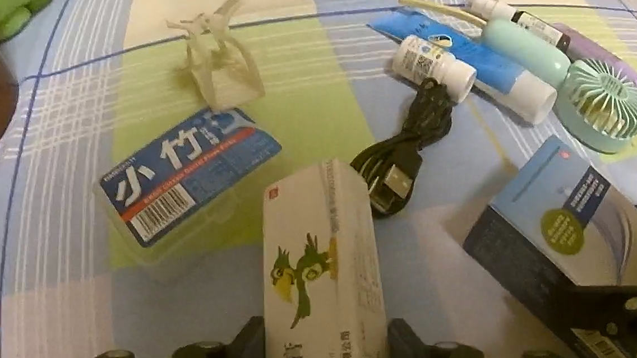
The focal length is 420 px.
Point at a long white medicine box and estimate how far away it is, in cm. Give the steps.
Pixel: (326, 296)
Edge pixels: (264, 303), (383, 298)
Apparent span = sqrt((383 - 264)**2 + (303 - 298)**2) = 119 px
Physical span ~ 4.2 cm
Distance from the camera = focal length * physical span / apparent span = 420 * 4.2 / 119 = 14.8 cm
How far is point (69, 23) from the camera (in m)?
0.28
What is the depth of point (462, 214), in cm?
20.6
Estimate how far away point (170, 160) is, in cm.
17.6
